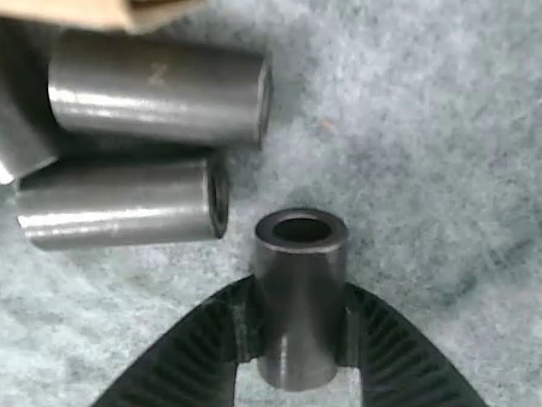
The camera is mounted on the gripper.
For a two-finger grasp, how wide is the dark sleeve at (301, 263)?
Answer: 1.7 cm.
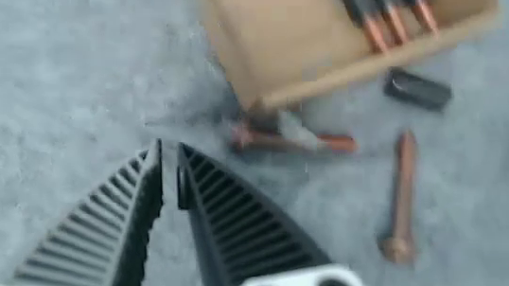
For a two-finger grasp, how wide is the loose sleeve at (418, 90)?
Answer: 1.8 cm.
